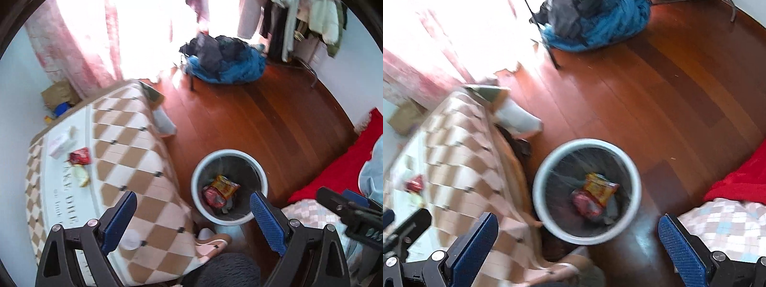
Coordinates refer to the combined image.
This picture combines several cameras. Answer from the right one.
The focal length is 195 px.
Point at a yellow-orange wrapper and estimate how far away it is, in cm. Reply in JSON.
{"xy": [598, 187], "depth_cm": 60.6}
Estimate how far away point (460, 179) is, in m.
0.35
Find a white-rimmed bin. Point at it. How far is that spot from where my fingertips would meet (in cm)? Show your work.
Where the fingertips would meet: pixel (578, 212), depth ≈ 12.9 cm
White-rimmed bin: pixel (545, 172), depth ≈ 48.6 cm
Ahead = object depth - fingertip depth = 48.6 - 12.9 = 35.7 cm
Right of the fingertips ≈ -8.2 cm
Down from the fingertips ≈ -0.3 cm
Straight-line distance = sqrt(ahead^2 + right^2 + down^2) = sqrt(35.7^2 + (-8.2)^2 + (-0.3)^2) = 36.6 cm
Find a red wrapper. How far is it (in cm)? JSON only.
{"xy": [414, 185], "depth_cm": 35.9}
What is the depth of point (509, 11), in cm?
80.5
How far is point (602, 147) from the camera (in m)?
0.47
